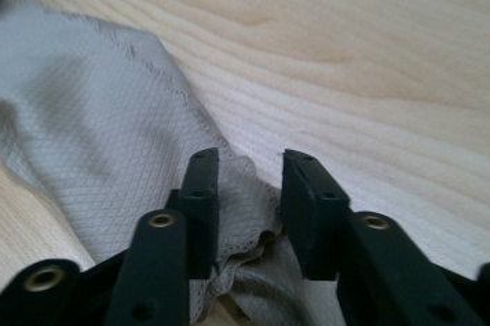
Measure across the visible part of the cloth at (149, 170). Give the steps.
Actual size ≈ 6.8 cm
Edges: (75, 229), (211, 123)
Size in the image = √((211 − 75)² + (229 − 123)²) = 172 px
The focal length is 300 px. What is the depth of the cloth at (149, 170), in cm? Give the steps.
Distance from the camera = focal length × actual size / size in the image = 300 × 6.8 / 172 = 11.9 cm
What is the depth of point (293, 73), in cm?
15.5
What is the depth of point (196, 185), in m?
0.079
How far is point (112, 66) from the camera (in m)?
0.149
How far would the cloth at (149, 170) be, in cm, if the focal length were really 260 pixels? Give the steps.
Distance from the camera = focal length × actual size / size in the image = 260 × 6.8 / 172 = 10.3 cm
